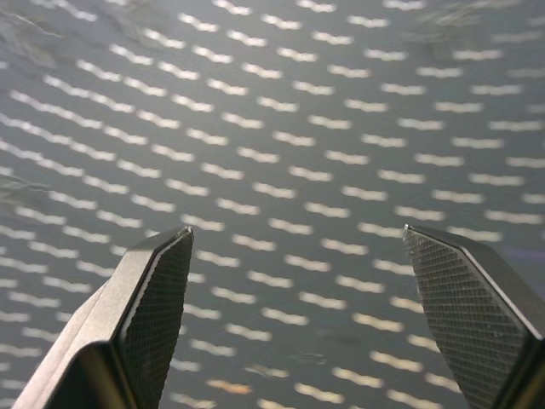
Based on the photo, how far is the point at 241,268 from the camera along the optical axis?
18.6cm

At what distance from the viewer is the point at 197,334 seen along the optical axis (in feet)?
0.61

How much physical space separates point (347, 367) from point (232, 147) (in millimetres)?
135

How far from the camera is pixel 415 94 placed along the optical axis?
7.27 inches

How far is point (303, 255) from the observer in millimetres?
183

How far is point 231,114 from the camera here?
195 mm

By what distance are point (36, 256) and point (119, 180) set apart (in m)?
0.07

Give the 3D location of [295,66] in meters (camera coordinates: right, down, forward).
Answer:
(0.013, -0.081, 0.194)

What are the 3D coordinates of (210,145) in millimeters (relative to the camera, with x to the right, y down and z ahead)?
(-36, -35, 194)

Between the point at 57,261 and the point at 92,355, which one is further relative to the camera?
the point at 57,261

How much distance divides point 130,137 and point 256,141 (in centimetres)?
7.6

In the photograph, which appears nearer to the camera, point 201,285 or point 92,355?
point 92,355

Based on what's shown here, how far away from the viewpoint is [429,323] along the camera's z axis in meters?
0.09

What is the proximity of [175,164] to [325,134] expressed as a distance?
87mm

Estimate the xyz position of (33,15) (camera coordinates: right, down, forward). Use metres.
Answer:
(-0.152, -0.122, 0.212)

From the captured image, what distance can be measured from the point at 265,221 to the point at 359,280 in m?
0.06

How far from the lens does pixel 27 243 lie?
0.20m

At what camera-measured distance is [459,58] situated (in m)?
0.18

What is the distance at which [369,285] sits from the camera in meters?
0.18

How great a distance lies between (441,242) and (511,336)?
28mm
